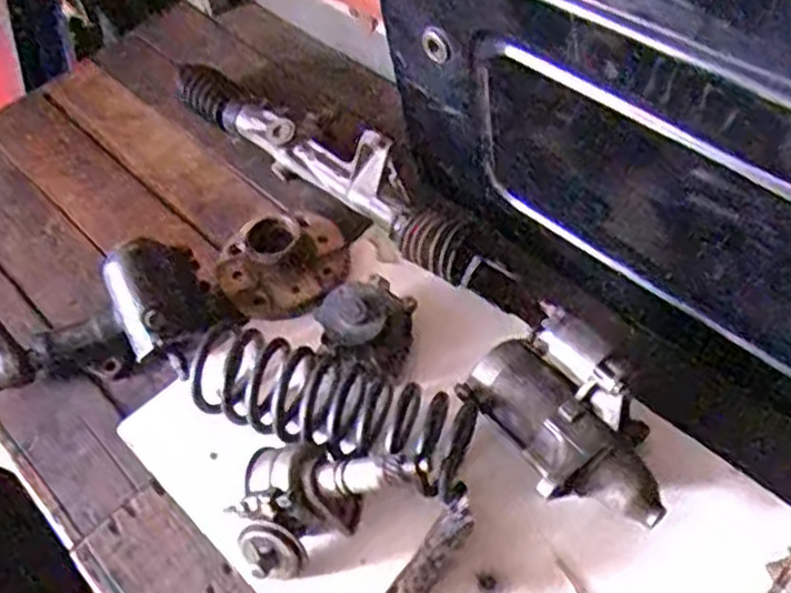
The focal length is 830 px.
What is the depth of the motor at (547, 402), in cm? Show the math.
Endpoints: (506, 339), (658, 522)
True span ≈ 20.4 cm
Apparent span = sqrt((658 - 506)^2 + (522 - 339)^2) = 238 px
Depth = focal length * true span / apparent span = 830 * 20.4 / 238 = 71.1 cm
